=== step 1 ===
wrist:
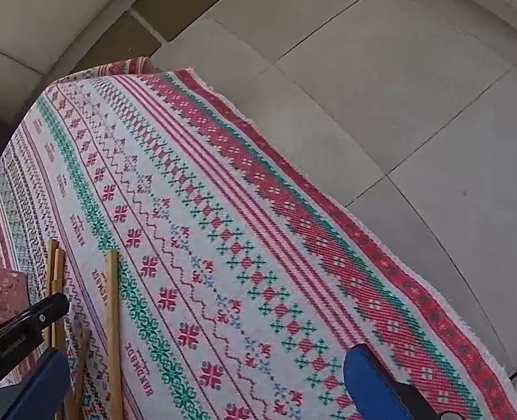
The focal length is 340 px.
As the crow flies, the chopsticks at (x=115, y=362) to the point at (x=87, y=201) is 146 mm.
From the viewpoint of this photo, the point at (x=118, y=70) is 450 mm away.
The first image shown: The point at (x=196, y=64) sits 685 mm from the camera.
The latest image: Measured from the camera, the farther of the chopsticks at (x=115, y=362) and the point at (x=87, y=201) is the point at (x=87, y=201).
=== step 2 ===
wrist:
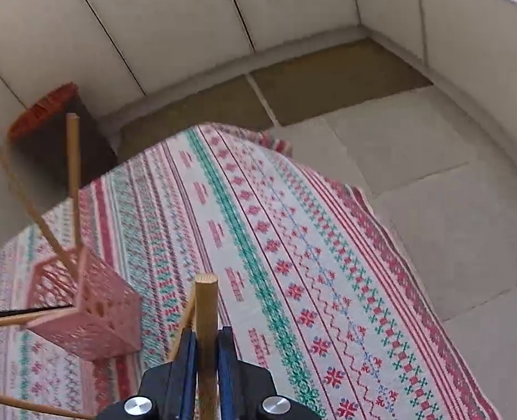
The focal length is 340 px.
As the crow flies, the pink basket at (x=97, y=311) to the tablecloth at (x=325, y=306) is 195 mm.
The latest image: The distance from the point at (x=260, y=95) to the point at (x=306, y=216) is 796 mm.
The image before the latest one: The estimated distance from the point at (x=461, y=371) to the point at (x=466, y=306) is 259 mm.
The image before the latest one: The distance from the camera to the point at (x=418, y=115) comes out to 436 mm.
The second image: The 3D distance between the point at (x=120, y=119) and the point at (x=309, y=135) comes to 704 mm.
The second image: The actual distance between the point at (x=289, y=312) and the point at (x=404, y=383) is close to 119 mm.
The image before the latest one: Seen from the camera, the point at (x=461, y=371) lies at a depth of 133 mm.
